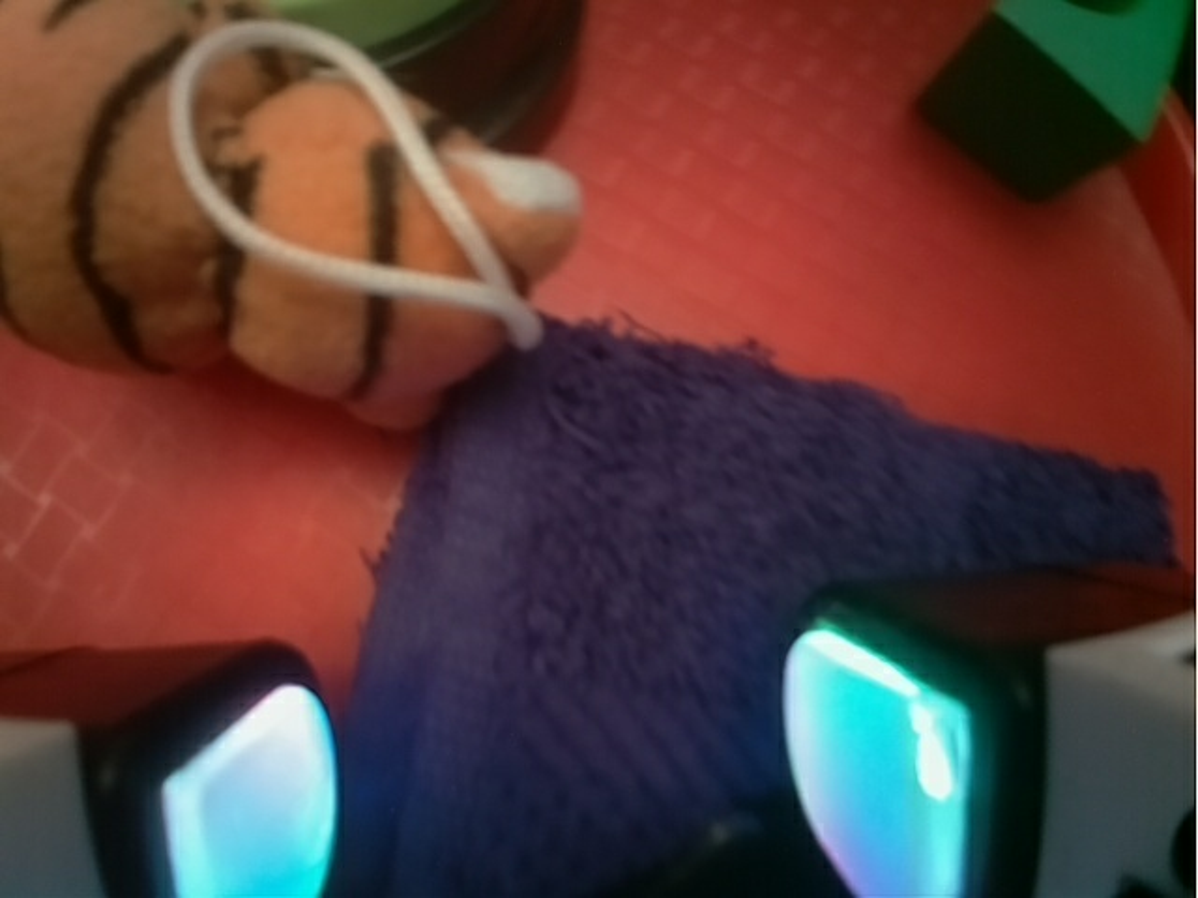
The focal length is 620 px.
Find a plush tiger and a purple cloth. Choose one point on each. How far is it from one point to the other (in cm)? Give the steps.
Plush tiger: at (309, 197), depth ≈ 4.7 cm
Purple cloth: at (712, 543), depth ≈ 7.2 cm
Difference across the image ≈ 4.8 cm
Depth difference = 7.2 - 4.7 = 2.5 cm
Distance = sqrt(difference across the image^2 + depth difference^2) = sqrt(4.8^2 + 2.5^2) = 5.4 cm
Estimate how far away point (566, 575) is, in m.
0.069
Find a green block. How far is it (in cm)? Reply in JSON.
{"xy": [1077, 77], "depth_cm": 8.0}
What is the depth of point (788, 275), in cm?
9.9
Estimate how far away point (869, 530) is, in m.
0.073
